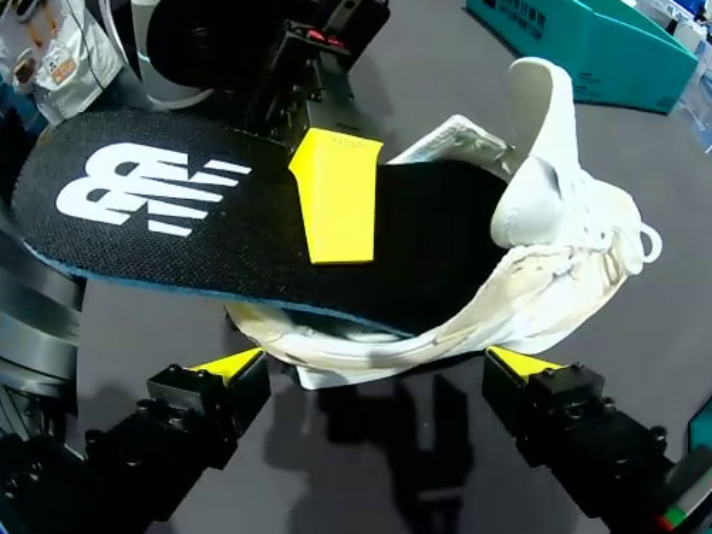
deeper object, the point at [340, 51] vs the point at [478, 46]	the point at [478, 46]
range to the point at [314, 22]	9.9 cm
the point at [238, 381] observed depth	8.5 cm
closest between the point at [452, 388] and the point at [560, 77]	the point at [560, 77]
